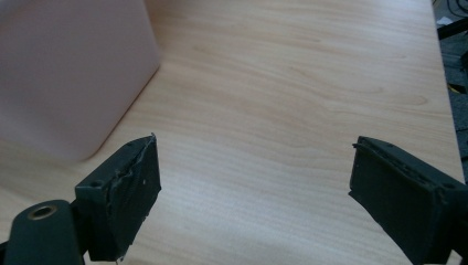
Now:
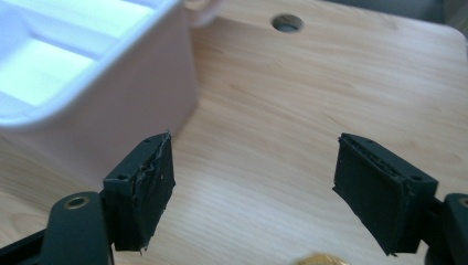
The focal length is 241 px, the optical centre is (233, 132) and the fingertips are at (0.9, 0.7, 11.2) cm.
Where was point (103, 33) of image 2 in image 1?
out of view
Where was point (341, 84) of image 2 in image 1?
[308, 40]
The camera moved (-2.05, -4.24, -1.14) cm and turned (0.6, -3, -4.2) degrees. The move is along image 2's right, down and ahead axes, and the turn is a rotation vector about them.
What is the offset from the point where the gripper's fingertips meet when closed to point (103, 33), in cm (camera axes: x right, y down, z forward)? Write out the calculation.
Same point in image 1: out of view, so can't triangulate
Depth by eye: about 19.9 cm
Right of the camera: about -10.9 cm
Down from the camera: about -8.2 cm
From the fingertips = (right, down, depth) - fingertips = (-10.9, -8.2, 19.9) - (0.9, 0.7, 11.2) = (-11.8, -8.9, 8.7) cm
Would the fingertips close on that exact spot? no
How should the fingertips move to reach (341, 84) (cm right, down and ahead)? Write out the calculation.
Same point in image 1: (308, 40)
Lens distortion: small
With the camera's turn undone = (308, 40) rotated by (-0.6, 3, 4.2) degrees = (328, 47)
Shift in y = 47 - 84 = -37 px
Pixels from centre = 47 - 132 = -85 px
Depth = (focal length * move down - pixels from centre * move ahead) / shift = (241 * (-4.24) - (-85) * (-1.14)) / (-37) = (-1021.84 - 96.9) / (-37) = -1118.74 / (-37) = 30.2 cm
Right of the camera = (x - centre x) * depth / focal length = (341 - 233) * 30.2 / 241 = 13.5 cm
Down from the camera = (y - centre y) * depth / focal length = (84 - 132) * 30.2 / 241 = -6.0 cm
From the fingertips = (right, down, depth) - fingertips = (13.5, -6.0, 30.2) - (0.9, 0.7, 11.2) = (12.6, -6.7, 19.0) cm
Would the fingertips close on that exact spot? no
